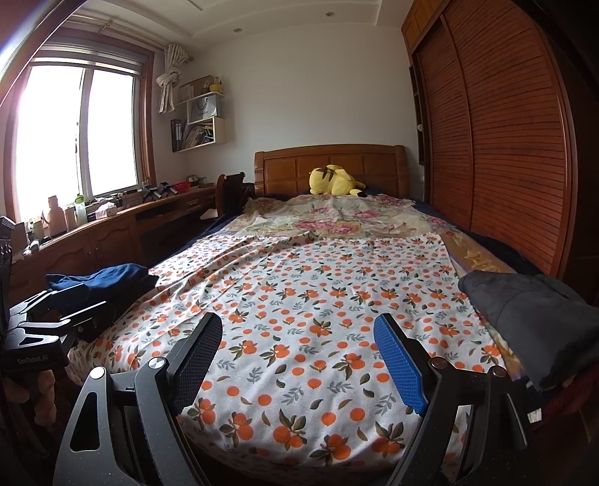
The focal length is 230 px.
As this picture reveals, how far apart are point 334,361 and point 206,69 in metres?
2.868

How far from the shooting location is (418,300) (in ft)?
1.609

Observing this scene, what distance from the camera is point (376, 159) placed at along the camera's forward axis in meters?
1.881

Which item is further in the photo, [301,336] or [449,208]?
[449,208]

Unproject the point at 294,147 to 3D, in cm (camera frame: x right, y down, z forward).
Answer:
(-6.7, -99.6, 198.4)

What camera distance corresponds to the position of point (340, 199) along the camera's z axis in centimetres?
168.5

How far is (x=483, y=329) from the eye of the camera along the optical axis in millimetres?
333

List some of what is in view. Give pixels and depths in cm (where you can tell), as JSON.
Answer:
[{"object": "dark grey garment", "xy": [532, 314]}, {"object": "orange-print cloth", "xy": [318, 299], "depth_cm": 53.2}, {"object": "dark blue garment", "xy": [109, 279], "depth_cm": 51.2}, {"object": "floral sheet", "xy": [337, 221], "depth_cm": 125.2}]

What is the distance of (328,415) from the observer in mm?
242

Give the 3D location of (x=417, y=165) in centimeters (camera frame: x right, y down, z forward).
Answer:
(110.2, -84.9, 189.0)

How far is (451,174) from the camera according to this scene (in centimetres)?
118.8

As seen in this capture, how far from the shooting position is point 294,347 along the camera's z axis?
369mm

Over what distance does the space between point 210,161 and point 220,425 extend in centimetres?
246.8

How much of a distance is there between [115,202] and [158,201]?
376mm

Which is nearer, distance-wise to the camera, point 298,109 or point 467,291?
point 467,291

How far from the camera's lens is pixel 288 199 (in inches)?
74.16

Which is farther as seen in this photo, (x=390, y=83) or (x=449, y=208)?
(x=390, y=83)

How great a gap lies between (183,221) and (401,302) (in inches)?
69.76
